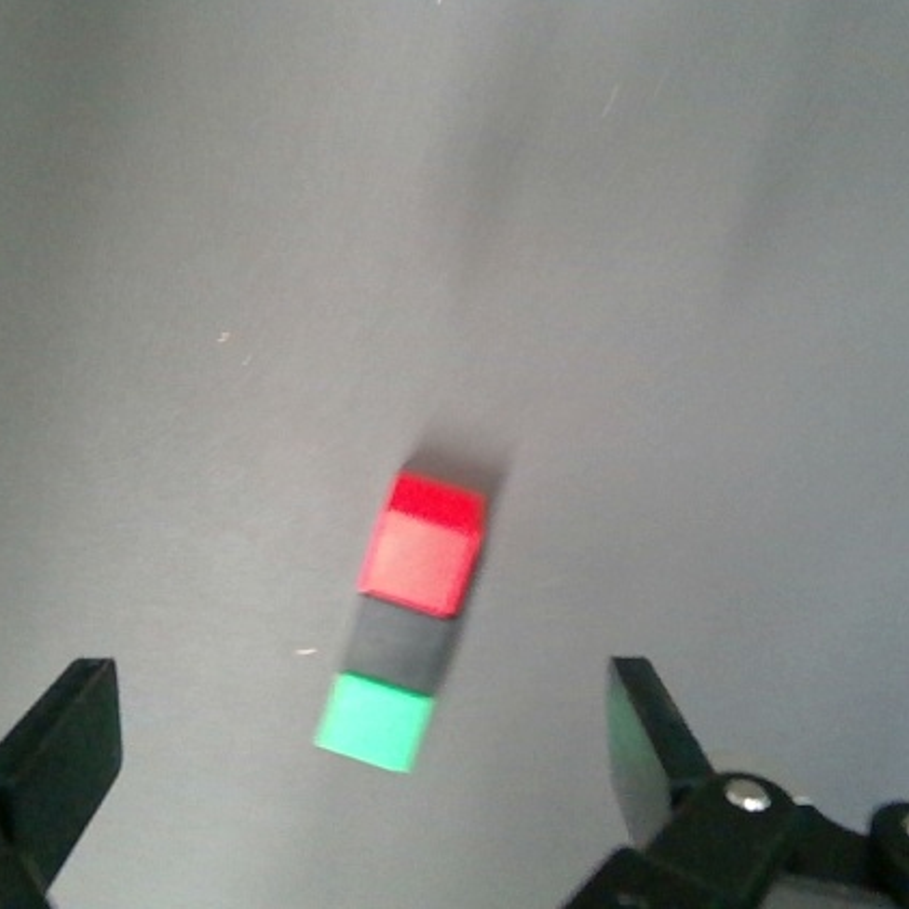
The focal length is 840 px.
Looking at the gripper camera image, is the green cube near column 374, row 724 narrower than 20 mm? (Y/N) N
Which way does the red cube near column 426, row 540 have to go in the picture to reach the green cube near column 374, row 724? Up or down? down
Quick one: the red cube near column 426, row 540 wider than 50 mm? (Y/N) N
